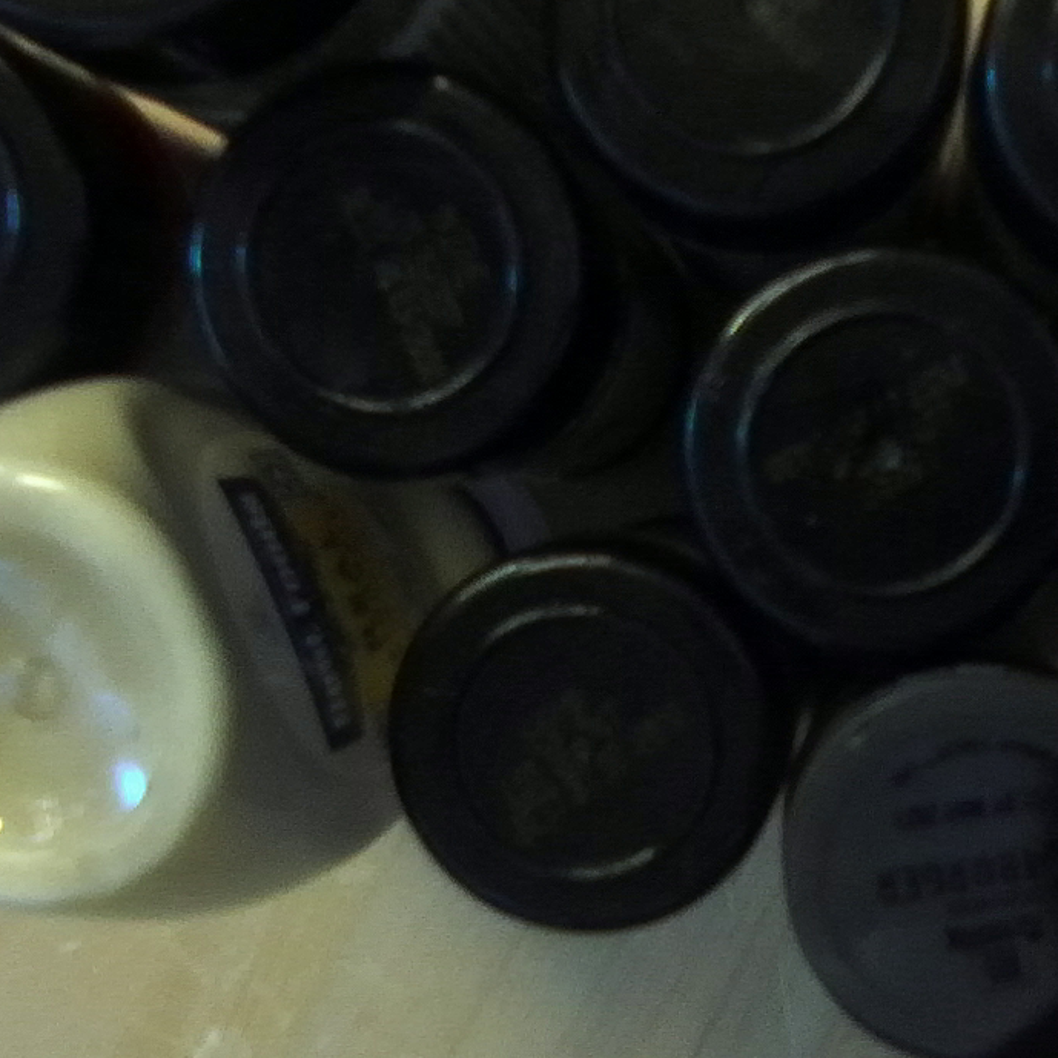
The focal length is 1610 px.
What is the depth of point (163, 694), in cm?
15.1
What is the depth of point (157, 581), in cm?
14.9
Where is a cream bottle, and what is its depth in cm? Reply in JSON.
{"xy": [117, 601], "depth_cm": 15.0}
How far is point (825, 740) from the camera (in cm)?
17.5
